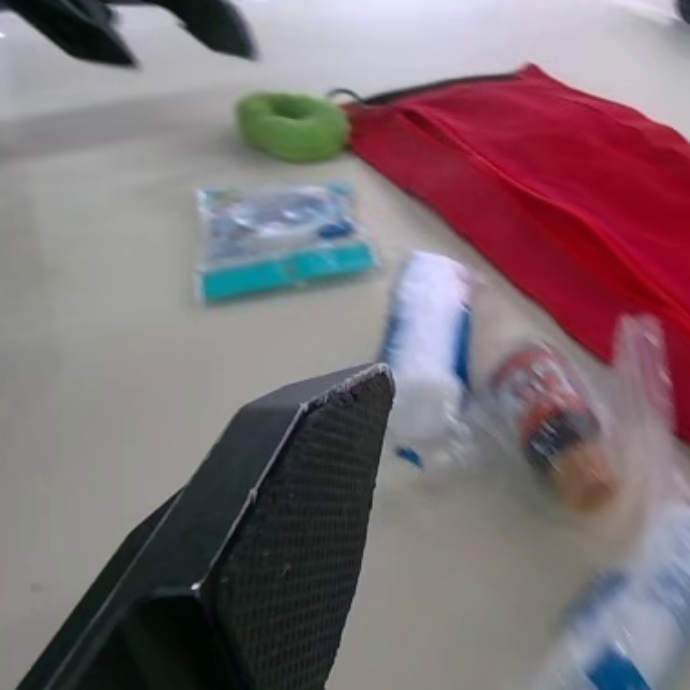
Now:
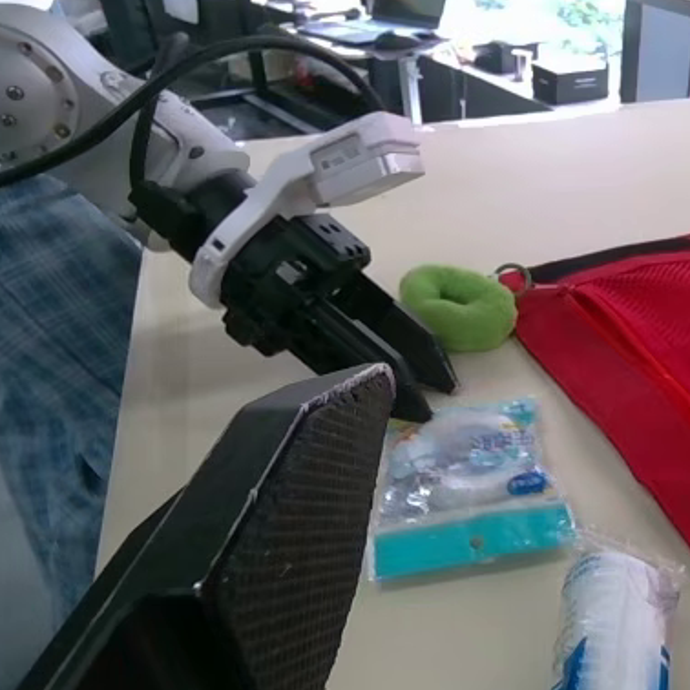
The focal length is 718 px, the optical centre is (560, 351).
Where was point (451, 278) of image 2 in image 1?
[284, 100]
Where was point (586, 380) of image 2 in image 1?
[412, 170]
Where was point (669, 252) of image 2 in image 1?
[489, 81]
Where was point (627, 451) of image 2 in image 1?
[446, 213]
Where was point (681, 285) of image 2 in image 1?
[497, 100]
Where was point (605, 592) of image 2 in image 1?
[418, 273]
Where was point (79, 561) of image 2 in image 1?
out of view
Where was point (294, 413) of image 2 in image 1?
on the gripper
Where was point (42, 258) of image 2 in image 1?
out of view
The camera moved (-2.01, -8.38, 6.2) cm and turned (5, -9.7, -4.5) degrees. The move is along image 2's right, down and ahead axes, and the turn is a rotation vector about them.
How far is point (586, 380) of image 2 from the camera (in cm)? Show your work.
Match in image 1: (412, 170)
Lens distortion: small
With the camera's turn undone = (412, 170) rotated by (-5, 9.7, 4.5) degrees = (549, 232)
Parallax in y = 232 − 380 = -148 px
Pixels from centre = 232 − 351 = -119 px
Depth = (focal length × move down − pixels from centre × move ahead) ÷ parallax = (718 × (-8.38) − (-119) × 6.2) ÷ (-148) = (-6016.84 − (-737.8)) ÷ (-148) = -5279.04 ÷ (-148) = 35.7 cm
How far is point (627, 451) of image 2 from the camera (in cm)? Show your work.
Match in image 1: (446, 213)
Lens distortion: small
With the camera's turn undone = (446, 213) rotated by (-5, 9.7, 4.5) degrees = (578, 275)
Parallax in y = 275 − 451 = -176 px
Pixels from centre = 275 − 351 = -76 px
Depth = (focal length × move down − pixels from centre × move ahead) ÷ parallax = (718 × (-8.38) − (-76) × 6.2) ÷ (-176) = (-6016.84 − (-471.2)) ÷ (-176) = -5545.64 ÷ (-176) = 31.5 cm
